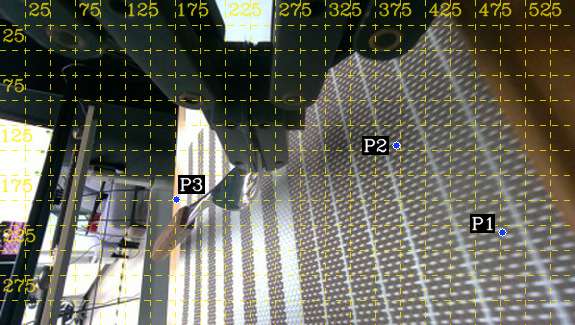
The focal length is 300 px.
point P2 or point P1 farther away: point P2
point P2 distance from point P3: 224 mm
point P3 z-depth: 264 mm
